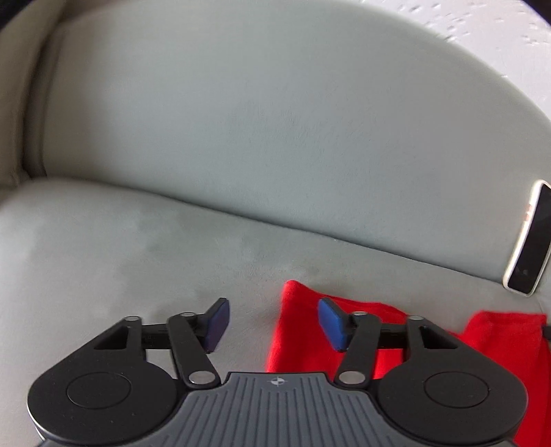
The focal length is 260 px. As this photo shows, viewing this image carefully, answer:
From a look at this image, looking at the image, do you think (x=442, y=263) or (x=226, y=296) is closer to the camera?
(x=226, y=296)

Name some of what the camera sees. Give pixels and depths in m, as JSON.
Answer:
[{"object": "grey sofa", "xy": [138, 248], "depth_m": 0.200}, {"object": "red garment", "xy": [303, 330], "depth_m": 0.172}]

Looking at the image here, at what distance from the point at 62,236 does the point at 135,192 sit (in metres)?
0.103

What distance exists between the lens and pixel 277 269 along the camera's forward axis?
21.4cm

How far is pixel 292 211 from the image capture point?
269 mm

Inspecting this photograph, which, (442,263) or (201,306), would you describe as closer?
(201,306)

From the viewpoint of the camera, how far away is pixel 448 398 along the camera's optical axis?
0.043 meters

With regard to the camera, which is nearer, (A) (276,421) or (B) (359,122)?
(A) (276,421)

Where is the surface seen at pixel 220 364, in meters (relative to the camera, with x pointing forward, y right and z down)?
(0.150, -0.038, 0.080)

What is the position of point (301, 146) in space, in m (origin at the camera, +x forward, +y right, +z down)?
(0.242, 0.023, -0.096)

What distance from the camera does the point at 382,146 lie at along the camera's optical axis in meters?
0.231

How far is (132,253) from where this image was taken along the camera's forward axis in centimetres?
19.6

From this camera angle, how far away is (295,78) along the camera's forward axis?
216mm

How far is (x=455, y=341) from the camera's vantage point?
0.068m

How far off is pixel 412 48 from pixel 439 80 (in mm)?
45

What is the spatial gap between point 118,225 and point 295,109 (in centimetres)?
20.8

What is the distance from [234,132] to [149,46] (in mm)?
166

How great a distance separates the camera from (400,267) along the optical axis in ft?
0.800
